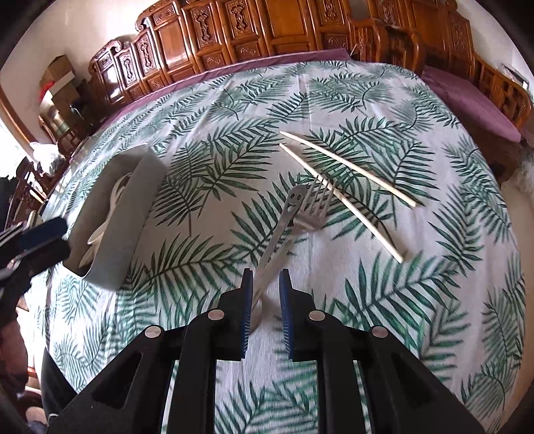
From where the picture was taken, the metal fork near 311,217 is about 7.5 inches away.
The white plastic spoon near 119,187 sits 10.3 inches from the camera.
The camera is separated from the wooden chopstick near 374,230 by 6.5 inches.
